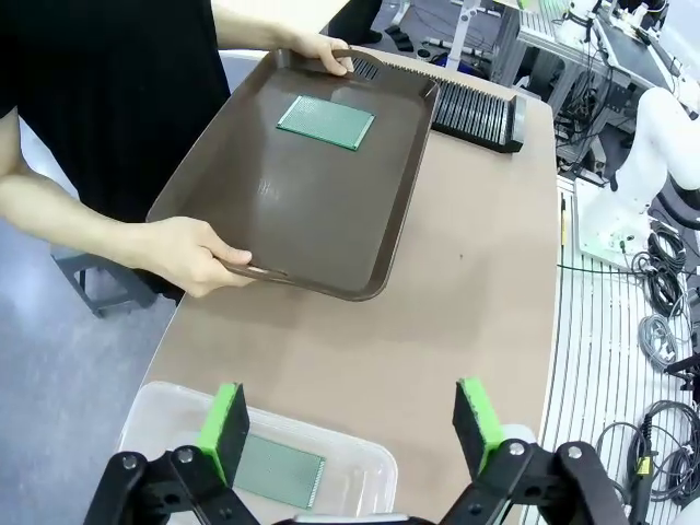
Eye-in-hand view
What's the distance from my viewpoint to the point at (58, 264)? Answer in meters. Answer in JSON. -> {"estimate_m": 1.114}
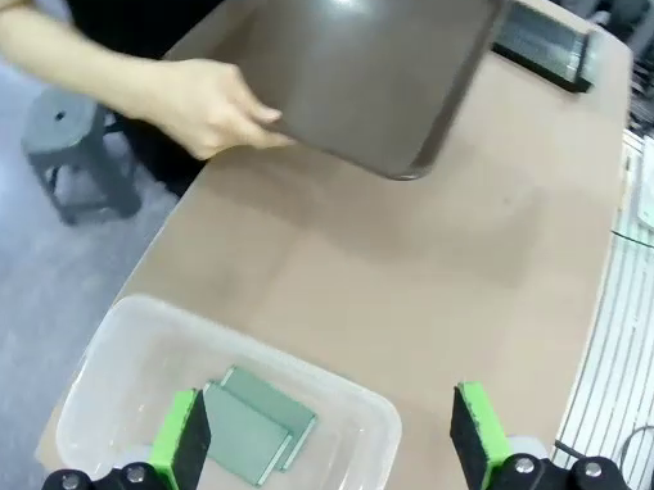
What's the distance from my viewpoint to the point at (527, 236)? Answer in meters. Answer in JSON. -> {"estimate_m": 0.623}
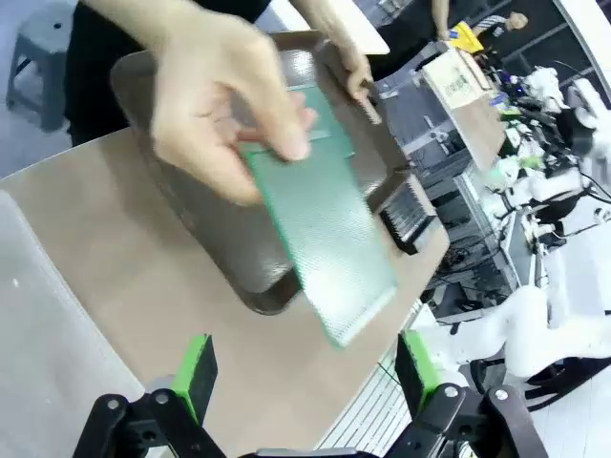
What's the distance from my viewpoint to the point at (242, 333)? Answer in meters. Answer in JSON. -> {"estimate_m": 0.493}
